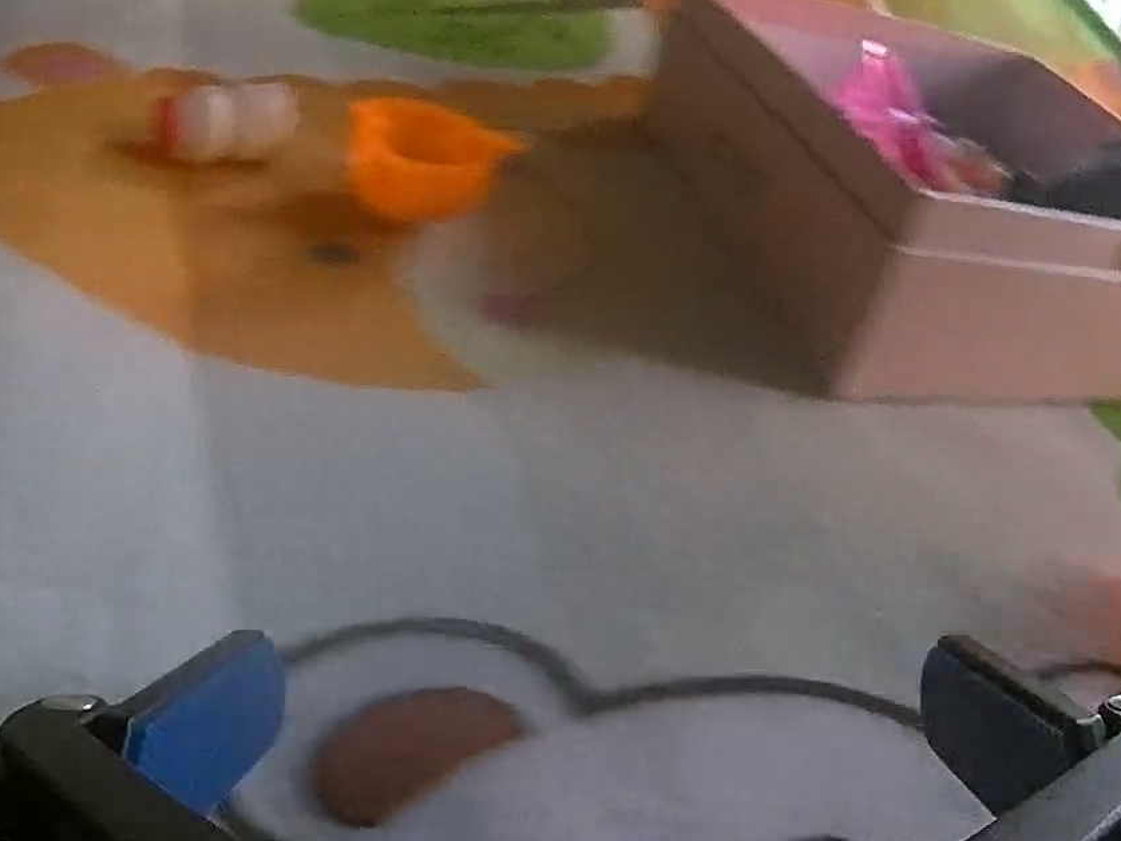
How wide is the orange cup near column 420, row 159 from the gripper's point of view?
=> My estimate is 4.7 centimeters.
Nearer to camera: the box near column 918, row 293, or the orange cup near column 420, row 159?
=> Pretty sure it's the box.
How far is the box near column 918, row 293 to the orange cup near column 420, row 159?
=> Best guess: 16.4 centimeters.
